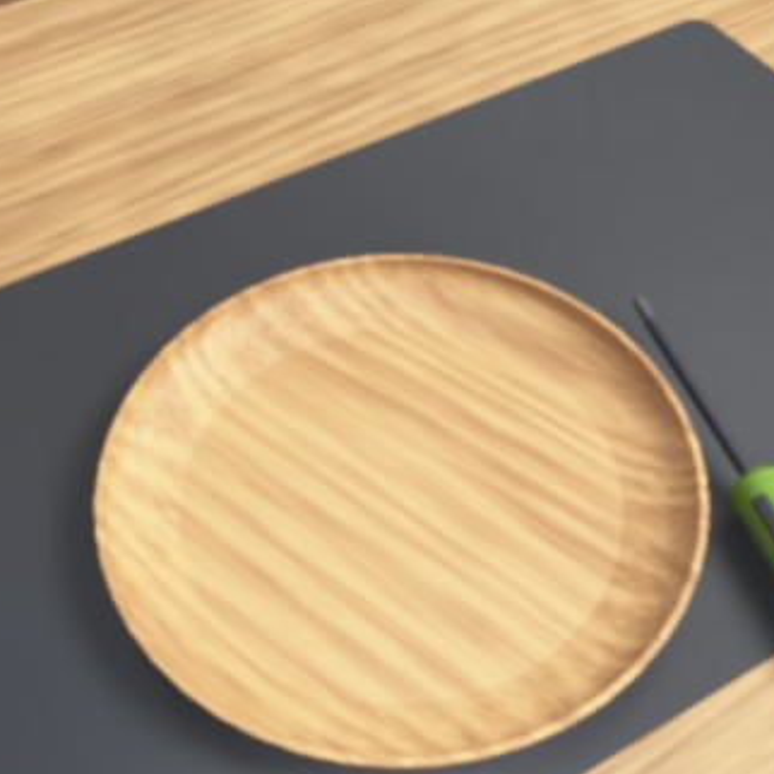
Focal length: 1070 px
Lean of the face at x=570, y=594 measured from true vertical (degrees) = 90
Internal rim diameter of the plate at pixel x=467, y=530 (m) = 0.18
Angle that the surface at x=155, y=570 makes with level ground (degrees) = 23
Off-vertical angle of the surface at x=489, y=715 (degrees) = 68
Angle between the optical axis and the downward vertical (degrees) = 39
